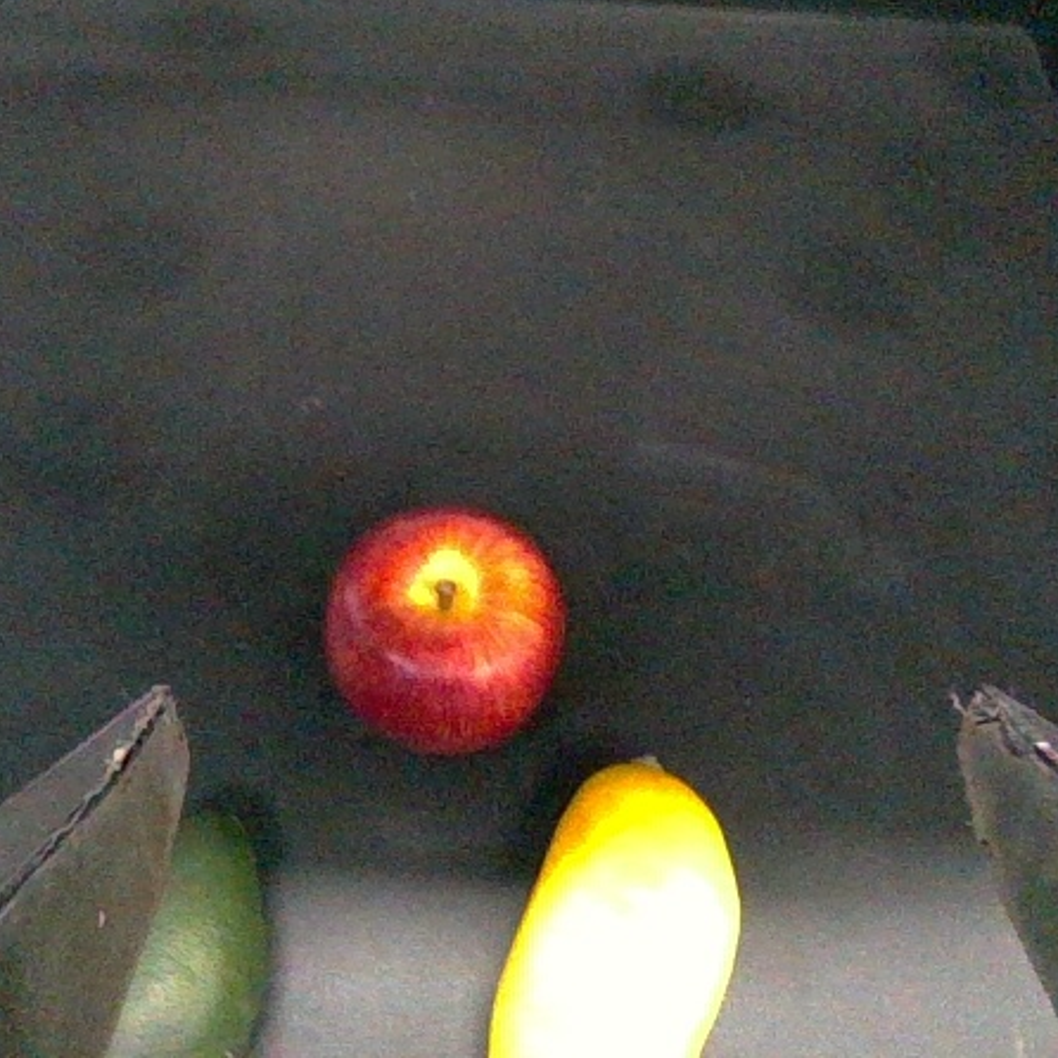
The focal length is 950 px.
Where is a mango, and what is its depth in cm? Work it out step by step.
Position in the image: (620, 928)
Opposite edges: (529, 894), (734, 963)
Span in pixels = sqrt((734 - 529)^2 + (963 - 894)^2) = 216 px
Actual span ≈ 5.9 cm
Depth = focal length * actual span / span in pixels = 950 * 5.9 / 216 = 25.9 cm
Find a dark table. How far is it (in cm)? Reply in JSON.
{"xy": [432, 231], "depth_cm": 45.1}
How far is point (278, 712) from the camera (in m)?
0.33
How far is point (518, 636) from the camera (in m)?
0.28
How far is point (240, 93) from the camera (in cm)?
49.8
